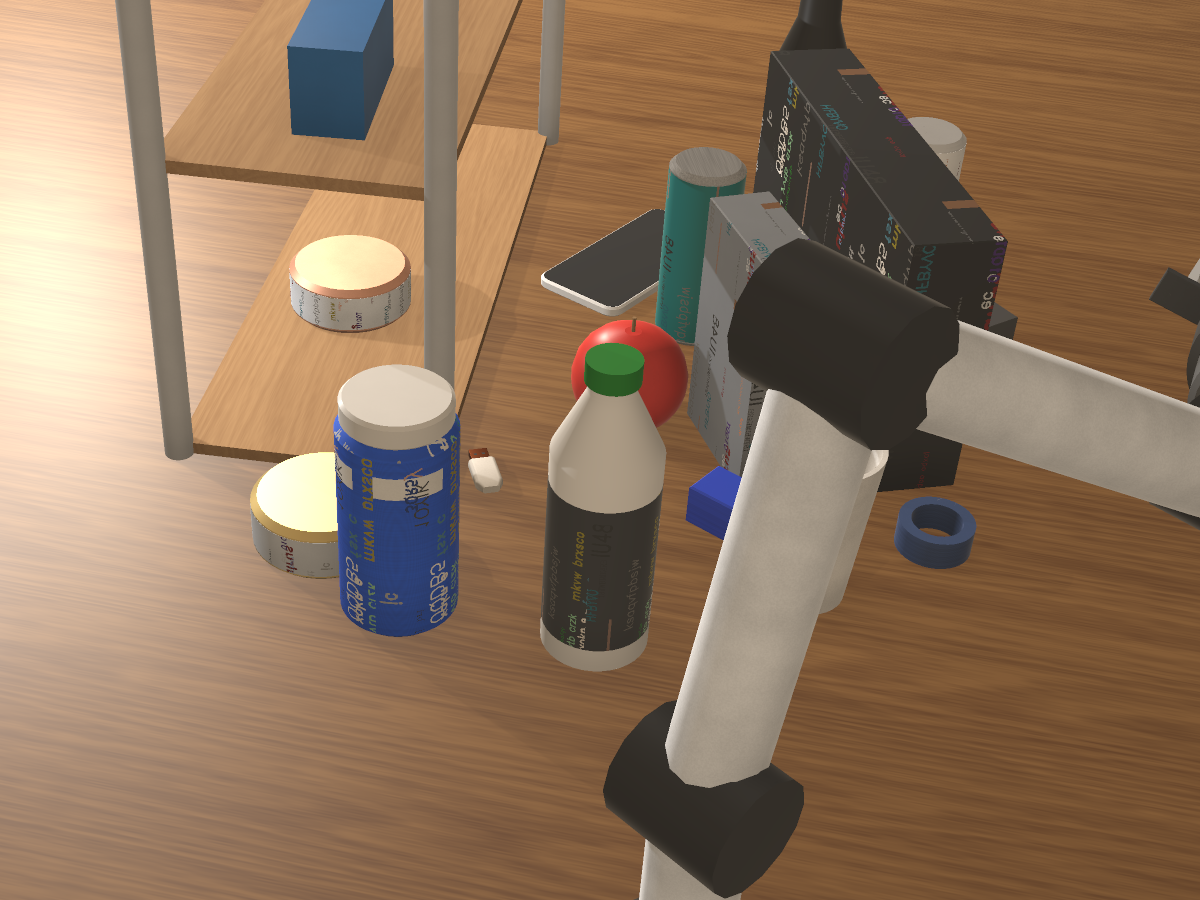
The additional distance from the camera to the can at (350, 283), beyond the jar at (397, 499), is 29 cm.
Measured in 3D, the distance from the can at (350, 283) to the spot at pixel (390, 438) is 33 cm.
Along the camera's viewing axis, the spot at pixel (428, 317) is 101 cm out.
The estimated depth of the spot at pixel (390, 438) from the camera is 89 cm.
Weighing the spot at pixel (931, 596) against the spot at pixel (824, 42) for camera distance, the nearer is the spot at pixel (931, 596).
The camera is separated from the spot at pixel (305, 357) by 118 cm.
The estimated depth of the spot at pixel (695, 8) from the camera is 175 cm.
The real-world distance between the spot at pixel (931, 596) and the jar at (397, 499) is approximately 33 cm.
